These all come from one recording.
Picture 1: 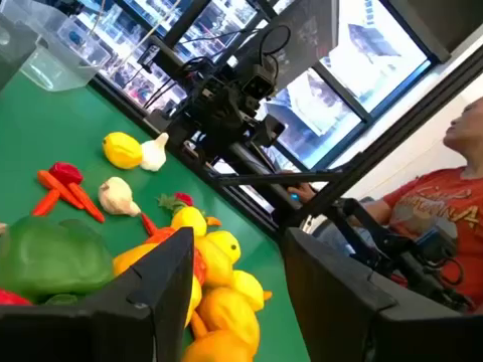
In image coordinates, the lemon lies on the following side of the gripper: left.
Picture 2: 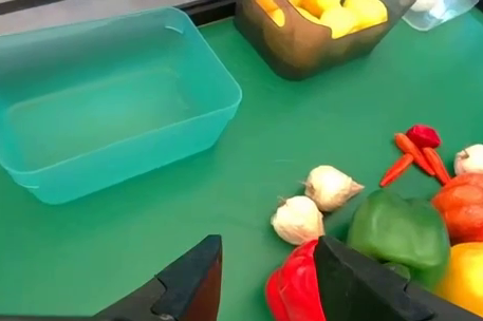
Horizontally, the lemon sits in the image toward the right.
